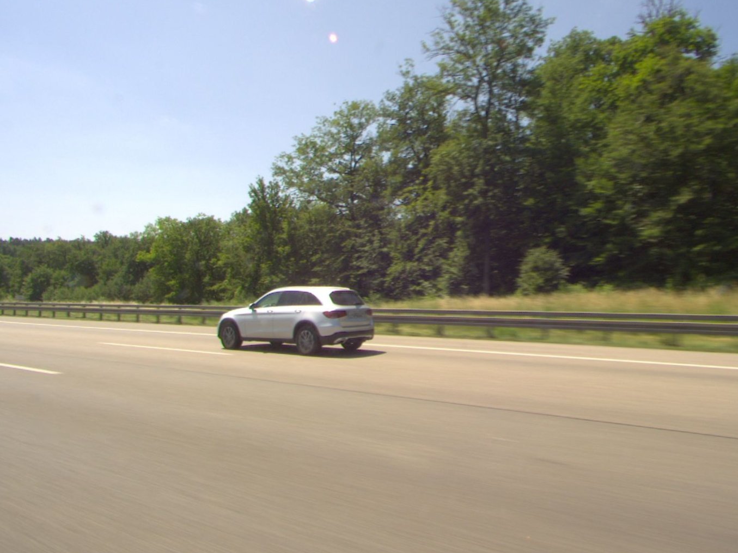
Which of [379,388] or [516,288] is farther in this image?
[516,288]

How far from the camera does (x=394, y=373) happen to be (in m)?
10.4

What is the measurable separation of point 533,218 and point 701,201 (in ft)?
38.1

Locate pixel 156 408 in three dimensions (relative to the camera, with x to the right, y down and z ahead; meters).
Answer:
(-2.81, 1.69, 7.44)

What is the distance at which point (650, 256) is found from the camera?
98.7ft

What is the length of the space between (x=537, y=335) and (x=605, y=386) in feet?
37.9

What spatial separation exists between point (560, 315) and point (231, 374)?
10.7m

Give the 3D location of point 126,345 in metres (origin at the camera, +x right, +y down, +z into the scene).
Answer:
(-7.07, 1.97, 16.62)

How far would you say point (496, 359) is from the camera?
12277mm

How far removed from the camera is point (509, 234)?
1576 inches

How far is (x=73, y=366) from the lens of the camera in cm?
1192

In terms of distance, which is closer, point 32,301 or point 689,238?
point 689,238

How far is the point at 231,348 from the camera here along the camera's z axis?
1567 centimetres

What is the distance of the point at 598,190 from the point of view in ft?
102

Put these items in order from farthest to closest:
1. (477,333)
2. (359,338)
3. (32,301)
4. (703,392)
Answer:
(32,301), (477,333), (359,338), (703,392)

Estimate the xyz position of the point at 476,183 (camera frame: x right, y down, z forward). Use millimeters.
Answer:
(7804, -6463, 38000)

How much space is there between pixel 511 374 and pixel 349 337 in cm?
406

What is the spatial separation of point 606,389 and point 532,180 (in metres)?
35.5

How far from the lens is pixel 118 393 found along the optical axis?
28.2 ft

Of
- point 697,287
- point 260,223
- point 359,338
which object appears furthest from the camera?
point 260,223

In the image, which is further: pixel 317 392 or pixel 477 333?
pixel 477 333

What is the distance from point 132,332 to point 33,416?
16.1m

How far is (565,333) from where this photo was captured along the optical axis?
19518 millimetres
